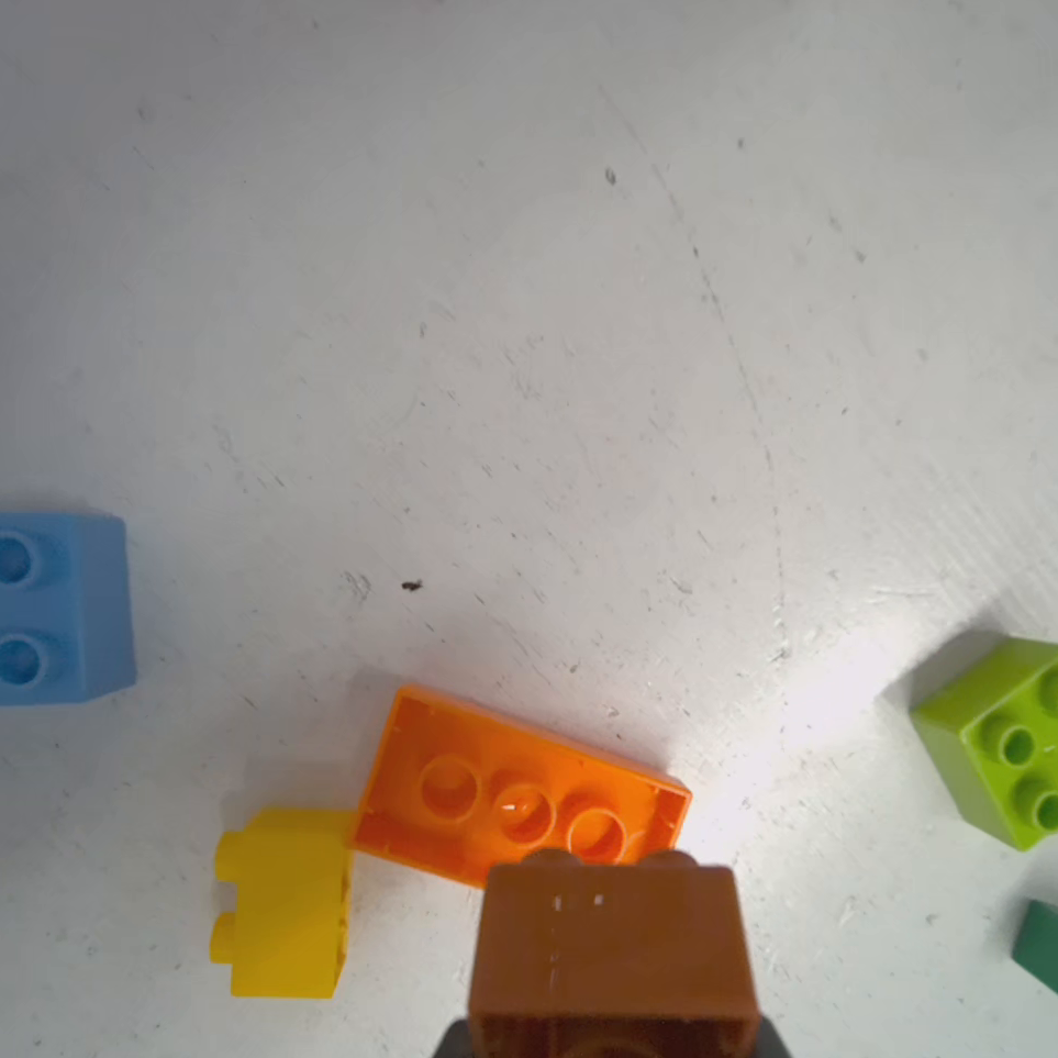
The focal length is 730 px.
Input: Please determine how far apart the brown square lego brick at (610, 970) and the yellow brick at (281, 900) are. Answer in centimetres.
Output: About 9 centimeters.
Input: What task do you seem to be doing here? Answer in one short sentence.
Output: I seem to be picking up and moving toy building bricks.
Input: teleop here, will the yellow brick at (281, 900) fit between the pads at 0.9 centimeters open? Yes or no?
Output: No.
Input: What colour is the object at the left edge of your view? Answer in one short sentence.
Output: It is light blue.
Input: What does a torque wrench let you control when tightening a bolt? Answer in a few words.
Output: How much torque is applied
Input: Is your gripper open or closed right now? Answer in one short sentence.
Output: It looks closed around something it is holding.
